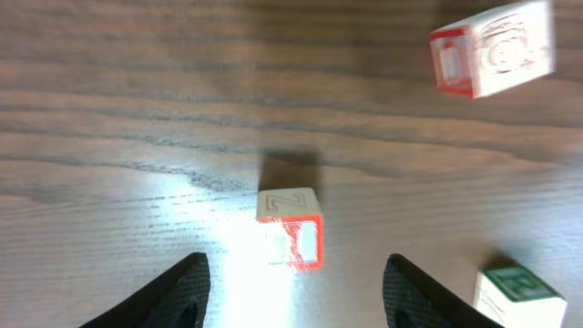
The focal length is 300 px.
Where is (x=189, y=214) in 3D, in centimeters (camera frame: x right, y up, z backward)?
(-5.6, -2.7, -16.1)

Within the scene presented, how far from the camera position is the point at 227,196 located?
0.523ft

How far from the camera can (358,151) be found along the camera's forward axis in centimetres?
15.7

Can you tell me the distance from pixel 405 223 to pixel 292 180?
7.3cm

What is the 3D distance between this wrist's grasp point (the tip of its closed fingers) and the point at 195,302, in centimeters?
3.0

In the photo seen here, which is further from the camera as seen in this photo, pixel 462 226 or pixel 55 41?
pixel 462 226

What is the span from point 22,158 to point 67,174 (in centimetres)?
2.1

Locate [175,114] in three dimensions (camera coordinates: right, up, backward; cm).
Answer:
(-5.7, 2.4, -14.3)

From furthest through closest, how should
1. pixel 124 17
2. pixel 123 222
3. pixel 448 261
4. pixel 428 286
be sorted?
pixel 448 261 → pixel 123 222 → pixel 124 17 → pixel 428 286

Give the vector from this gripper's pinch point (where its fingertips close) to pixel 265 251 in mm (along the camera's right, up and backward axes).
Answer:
(-12, -7, -42)

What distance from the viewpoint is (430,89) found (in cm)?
15.0

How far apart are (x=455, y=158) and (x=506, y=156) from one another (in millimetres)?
31

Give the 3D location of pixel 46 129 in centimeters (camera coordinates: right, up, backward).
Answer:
(-11.9, 1.6, -14.0)

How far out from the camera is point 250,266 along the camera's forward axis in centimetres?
17.6

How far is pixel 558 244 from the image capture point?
190 mm

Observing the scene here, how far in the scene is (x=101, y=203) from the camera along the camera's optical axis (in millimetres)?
155

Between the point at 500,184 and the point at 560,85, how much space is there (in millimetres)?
60

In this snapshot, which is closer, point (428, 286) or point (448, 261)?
point (428, 286)

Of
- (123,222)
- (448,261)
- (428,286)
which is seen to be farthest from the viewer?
(448,261)

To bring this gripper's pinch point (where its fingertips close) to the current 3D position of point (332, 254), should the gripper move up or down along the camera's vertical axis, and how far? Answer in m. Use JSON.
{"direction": "down", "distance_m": 0.021}

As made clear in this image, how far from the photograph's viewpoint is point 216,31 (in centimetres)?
13.3

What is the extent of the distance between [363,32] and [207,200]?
0.115 meters

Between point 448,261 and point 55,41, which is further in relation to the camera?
point 448,261

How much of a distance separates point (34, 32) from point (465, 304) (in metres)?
0.184

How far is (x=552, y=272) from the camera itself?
19.8cm

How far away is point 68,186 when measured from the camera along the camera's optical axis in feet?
0.493

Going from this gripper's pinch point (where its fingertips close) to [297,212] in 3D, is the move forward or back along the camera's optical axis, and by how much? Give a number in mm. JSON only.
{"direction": "forward", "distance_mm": 41}
